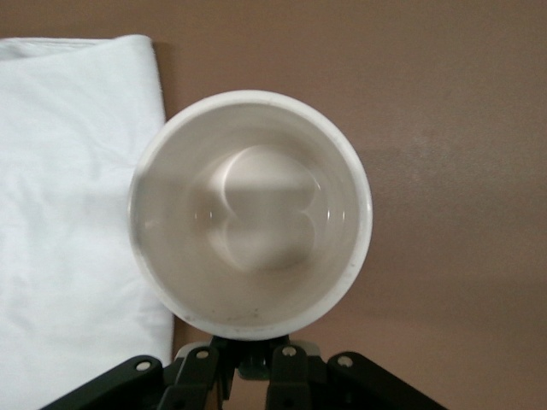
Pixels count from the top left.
If a hand at the photo's centre retreats from the cloth located at <69, 196>, does it go right or left? -> right
Sweeping sideways from the photo's centre, which direction gets you to the edge without ever passing the cloth located at <69, 196>, right or left? -> right
